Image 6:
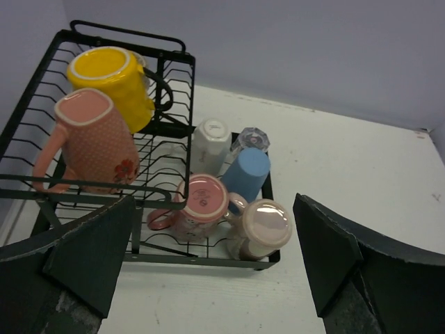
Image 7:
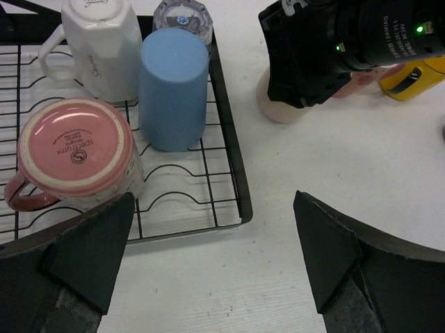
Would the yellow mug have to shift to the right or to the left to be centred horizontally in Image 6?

right

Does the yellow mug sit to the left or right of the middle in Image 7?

right

